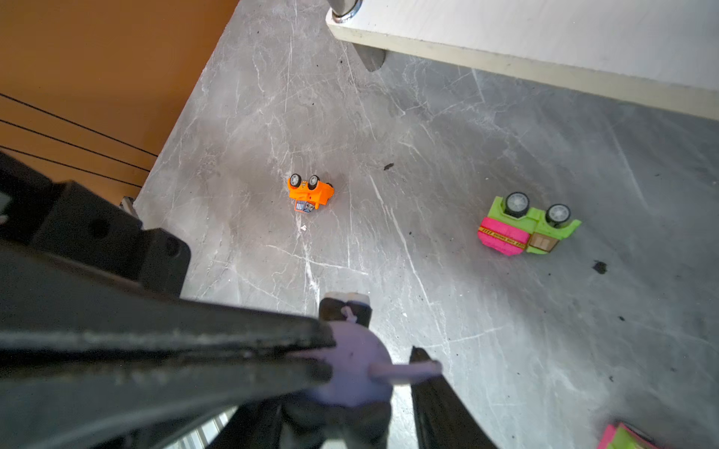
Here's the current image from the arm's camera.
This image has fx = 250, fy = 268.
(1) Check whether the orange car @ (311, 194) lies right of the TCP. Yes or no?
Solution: no
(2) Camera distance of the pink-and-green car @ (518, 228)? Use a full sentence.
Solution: The photo places the pink-and-green car @ (518, 228) at a depth of 16.4cm.
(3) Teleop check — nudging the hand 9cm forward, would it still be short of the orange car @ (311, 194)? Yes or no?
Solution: yes
